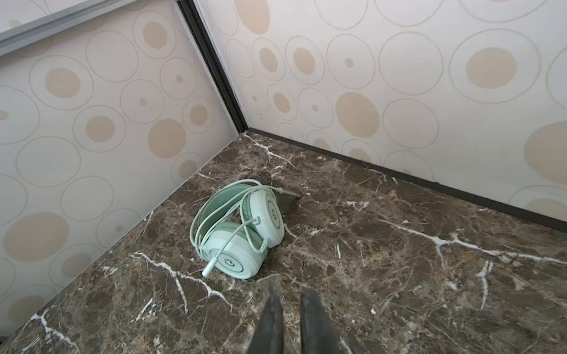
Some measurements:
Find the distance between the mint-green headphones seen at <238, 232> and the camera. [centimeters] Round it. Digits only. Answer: 45
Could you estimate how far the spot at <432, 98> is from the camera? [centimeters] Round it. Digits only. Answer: 43
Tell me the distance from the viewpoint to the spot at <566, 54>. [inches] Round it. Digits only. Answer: 11
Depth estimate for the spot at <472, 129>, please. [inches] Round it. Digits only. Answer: 17
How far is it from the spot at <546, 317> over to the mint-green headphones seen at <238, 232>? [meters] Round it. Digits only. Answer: 0.42
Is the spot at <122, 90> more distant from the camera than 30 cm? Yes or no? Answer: Yes
